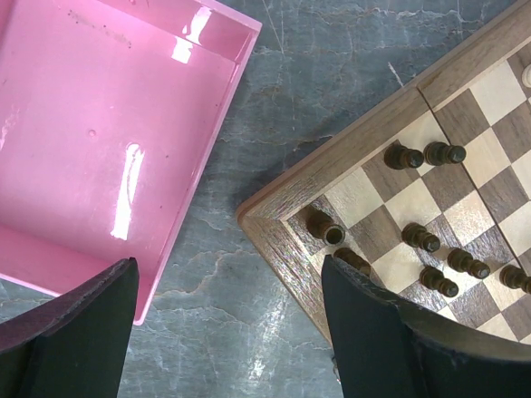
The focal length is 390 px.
- If the gripper shifted slightly right, as seen from its camera, would its distance to the dark pawn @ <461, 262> become smaller or larger?
- Smaller
- If this photo were rotated a quarter turn clockwise, which part would the pink tray @ <59, 100> end up in, bottom or top?
- Top
